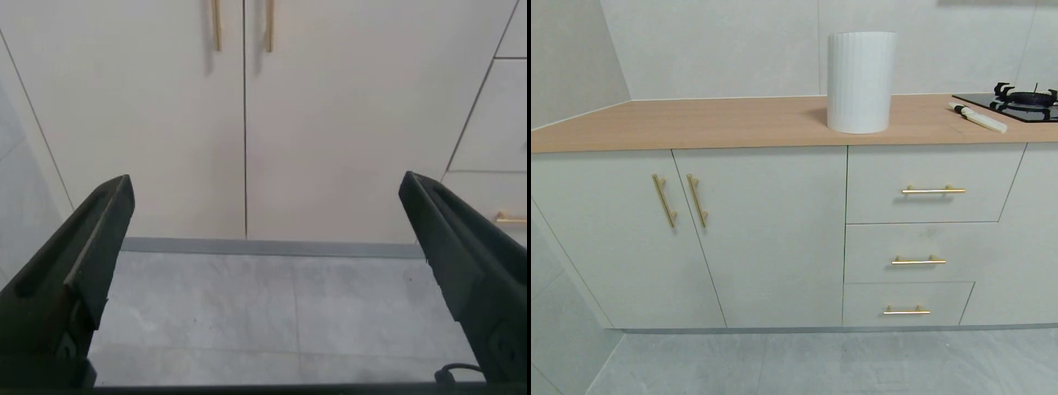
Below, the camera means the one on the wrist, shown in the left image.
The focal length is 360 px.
The grey floor near column 256, row 296 is at a depth of 92.6 cm.
The range from the camera to pixel column 510, row 208 is 86.4 cm.
Depth-wise, of pixel column 430, row 135 and pixel column 330, row 31, the nearer is pixel column 330, row 31.
Measured from the camera, pixel column 153, row 176 is 78.7 cm away.
